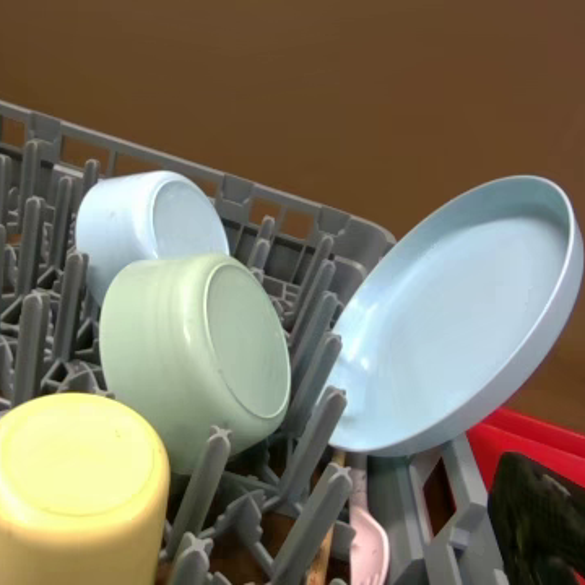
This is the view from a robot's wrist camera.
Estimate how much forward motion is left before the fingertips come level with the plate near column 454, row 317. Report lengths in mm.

approx. 201 millimeters

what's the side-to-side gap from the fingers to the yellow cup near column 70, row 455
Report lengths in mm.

48 millimeters to the left

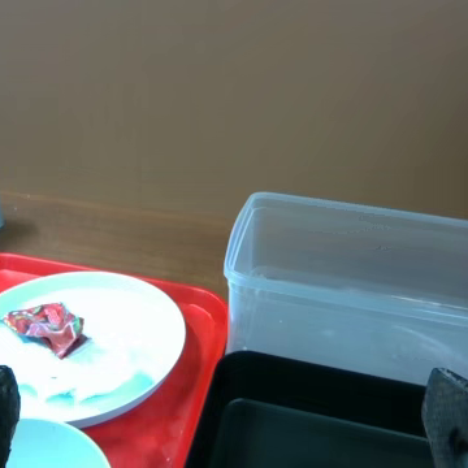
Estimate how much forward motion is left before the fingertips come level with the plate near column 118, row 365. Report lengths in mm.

approx. 196 millimeters

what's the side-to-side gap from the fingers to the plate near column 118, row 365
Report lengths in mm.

85 millimeters to the left

